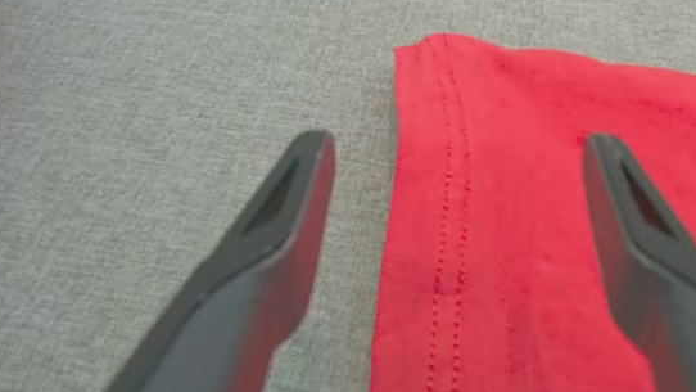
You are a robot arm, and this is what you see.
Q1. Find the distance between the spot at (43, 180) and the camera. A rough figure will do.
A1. About 7 inches

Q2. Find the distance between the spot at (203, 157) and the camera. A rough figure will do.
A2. About 7 inches

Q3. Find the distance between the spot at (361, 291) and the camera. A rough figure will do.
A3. About 6 inches

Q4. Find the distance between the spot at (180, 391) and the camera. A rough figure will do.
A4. About 3 inches

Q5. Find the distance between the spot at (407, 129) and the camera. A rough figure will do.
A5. About 7 inches

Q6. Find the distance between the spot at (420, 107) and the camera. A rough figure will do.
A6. About 7 inches

